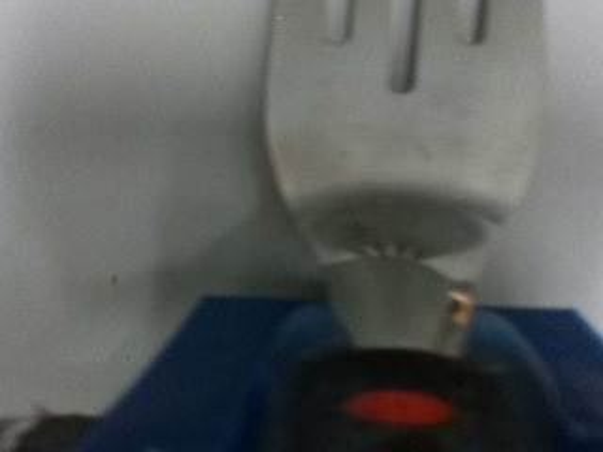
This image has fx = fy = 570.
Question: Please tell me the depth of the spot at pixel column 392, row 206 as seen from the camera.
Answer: approximately 8.6 centimetres

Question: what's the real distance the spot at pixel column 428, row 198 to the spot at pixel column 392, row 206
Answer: approximately 0.5 centimetres

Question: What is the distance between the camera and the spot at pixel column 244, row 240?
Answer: approximately 9.3 centimetres

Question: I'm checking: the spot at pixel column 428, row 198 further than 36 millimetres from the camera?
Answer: yes

